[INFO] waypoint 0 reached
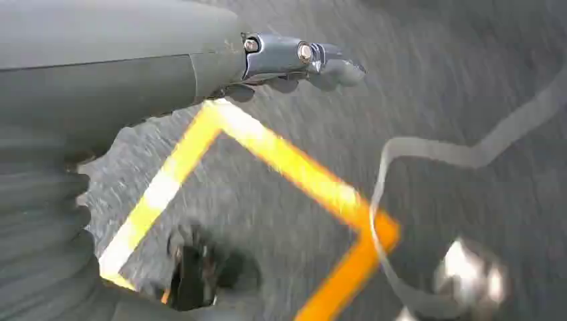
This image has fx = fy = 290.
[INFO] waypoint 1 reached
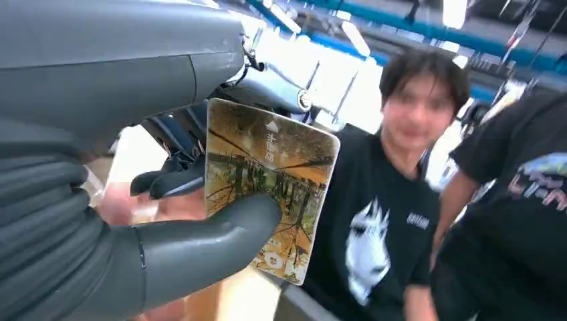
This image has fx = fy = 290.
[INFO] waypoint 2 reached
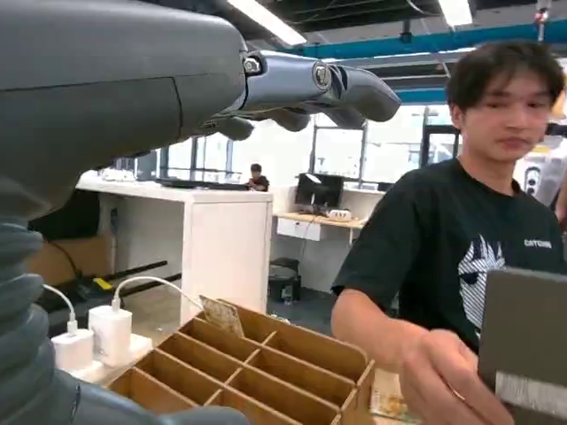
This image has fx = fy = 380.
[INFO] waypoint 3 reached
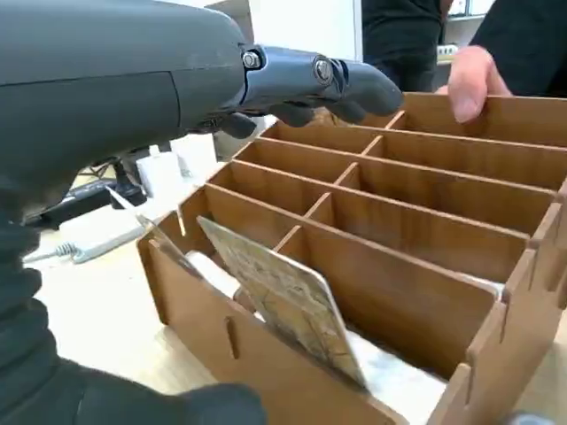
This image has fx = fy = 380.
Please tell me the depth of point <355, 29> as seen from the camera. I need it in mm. 573mm from the camera.
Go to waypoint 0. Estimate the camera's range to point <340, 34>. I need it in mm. It's roughly 499mm from the lens.
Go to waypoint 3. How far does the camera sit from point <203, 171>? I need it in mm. The depth is 458mm.
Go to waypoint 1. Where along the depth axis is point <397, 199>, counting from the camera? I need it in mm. It's about 608mm away.
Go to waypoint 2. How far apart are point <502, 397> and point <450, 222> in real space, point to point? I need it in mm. ~417mm
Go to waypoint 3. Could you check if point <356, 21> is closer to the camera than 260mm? Nope
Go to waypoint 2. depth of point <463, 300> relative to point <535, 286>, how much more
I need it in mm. 389mm, approximately.
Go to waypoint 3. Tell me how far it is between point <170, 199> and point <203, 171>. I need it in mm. Approximately 51mm.
